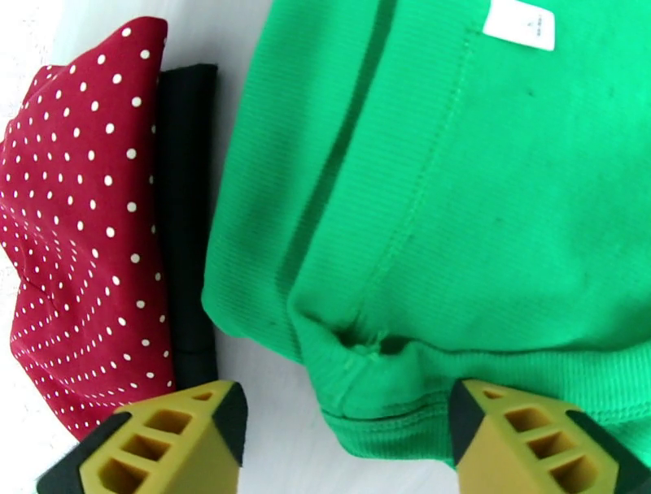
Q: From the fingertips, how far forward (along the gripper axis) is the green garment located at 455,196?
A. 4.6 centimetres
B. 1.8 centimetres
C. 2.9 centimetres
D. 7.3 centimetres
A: B
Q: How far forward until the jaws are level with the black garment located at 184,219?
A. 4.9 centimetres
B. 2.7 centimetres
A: A
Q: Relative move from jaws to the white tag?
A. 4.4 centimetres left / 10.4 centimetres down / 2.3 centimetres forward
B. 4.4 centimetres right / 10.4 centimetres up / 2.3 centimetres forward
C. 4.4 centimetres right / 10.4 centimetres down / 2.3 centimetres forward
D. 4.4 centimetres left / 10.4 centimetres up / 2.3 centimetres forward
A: B
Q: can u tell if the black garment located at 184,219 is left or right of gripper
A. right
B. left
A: B
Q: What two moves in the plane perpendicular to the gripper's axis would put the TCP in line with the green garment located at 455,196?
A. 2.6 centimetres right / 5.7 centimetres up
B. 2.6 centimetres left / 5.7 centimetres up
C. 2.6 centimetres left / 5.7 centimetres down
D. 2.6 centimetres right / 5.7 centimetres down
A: A
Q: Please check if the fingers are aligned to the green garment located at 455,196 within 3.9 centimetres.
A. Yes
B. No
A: B
